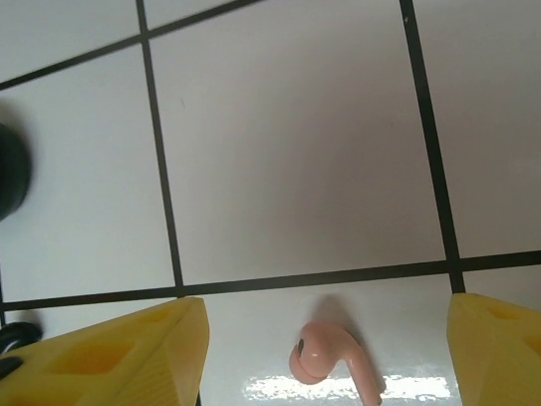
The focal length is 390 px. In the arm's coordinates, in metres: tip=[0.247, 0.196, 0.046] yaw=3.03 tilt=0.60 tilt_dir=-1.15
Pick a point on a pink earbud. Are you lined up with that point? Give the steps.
Pink earbud: at (326, 343)
Going straight down, the gripper lands at: (362, 281)
Error right in the picture ≈ -0.010 m
Error up in the picture ≈ -0.017 m
Picture right, in the arm's axes = (cos(yaw), sin(yaw)) = (cos(3.03), sin(3.03)) = (-0.994, 0.111)
Picture up, in the arm's axes = (-sin(yaw), cos(yaw)) = (-0.111, -0.994)
Move = error right × picture right + error up × picture up = -0.010 × (-0.994, 0.111) + (-0.017) × (-0.111, -0.994) = (0.012, 0.016) m
New position = tip + move = (0.247, 0.196) + (0.012, 0.016) = (0.259, 0.212) m
Length of the move = √(0.012² + 0.016²) = 0.02000 m
Lined up (within 0.02 m)? 0.02000 ≥ 0.02, so no
